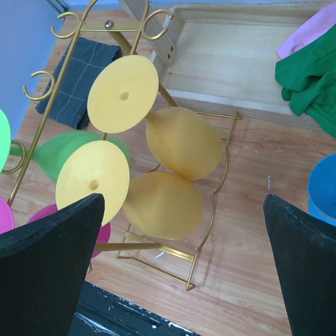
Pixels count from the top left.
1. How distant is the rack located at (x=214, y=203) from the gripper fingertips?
Around 38.8 centimetres.
